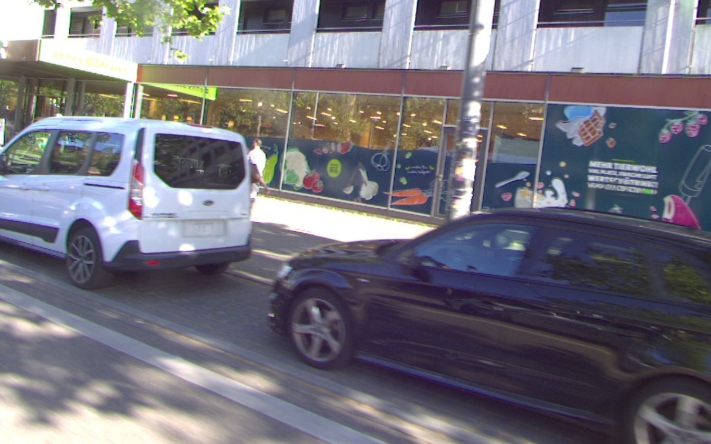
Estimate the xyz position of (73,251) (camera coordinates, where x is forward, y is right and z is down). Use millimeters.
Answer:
(6485, -2976, 294)

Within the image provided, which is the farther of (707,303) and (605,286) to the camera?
(605,286)

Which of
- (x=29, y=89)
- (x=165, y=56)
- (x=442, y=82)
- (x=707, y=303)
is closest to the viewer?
(x=707, y=303)

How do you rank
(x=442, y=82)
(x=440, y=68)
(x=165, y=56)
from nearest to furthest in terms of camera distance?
(x=442, y=82) → (x=440, y=68) → (x=165, y=56)

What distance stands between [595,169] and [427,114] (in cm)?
710

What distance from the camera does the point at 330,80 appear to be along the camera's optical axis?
16859 millimetres

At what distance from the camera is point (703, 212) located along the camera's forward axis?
1116cm

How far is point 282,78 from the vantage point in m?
18.0

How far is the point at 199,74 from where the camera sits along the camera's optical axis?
2025 centimetres

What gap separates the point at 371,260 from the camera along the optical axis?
4433 millimetres

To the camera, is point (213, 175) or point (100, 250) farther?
point (213, 175)

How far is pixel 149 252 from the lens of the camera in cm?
618

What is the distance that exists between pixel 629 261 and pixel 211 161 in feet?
17.5

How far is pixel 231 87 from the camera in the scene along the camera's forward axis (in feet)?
63.4

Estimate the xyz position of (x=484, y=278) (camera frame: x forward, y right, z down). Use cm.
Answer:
(386, 87, 37)

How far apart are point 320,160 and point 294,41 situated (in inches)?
227

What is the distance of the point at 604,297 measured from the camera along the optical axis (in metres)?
3.46

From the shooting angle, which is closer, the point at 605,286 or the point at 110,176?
the point at 605,286

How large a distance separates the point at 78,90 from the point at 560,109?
66.5ft

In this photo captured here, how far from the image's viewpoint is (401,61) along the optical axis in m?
17.9

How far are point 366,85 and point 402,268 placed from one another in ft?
41.3

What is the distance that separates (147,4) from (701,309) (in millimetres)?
11833

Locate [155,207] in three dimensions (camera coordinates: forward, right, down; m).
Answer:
(6.13, -2.03, -0.15)
